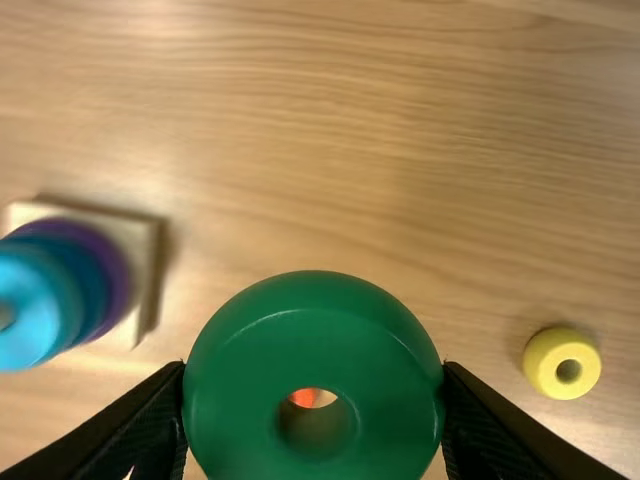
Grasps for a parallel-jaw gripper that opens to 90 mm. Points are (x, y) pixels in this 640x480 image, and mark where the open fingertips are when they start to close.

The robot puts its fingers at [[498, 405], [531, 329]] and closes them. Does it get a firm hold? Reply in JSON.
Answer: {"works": false, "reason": "slips"}

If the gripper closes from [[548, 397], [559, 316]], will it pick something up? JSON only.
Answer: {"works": true}

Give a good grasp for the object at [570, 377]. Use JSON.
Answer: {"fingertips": [[517, 392], [590, 320]]}

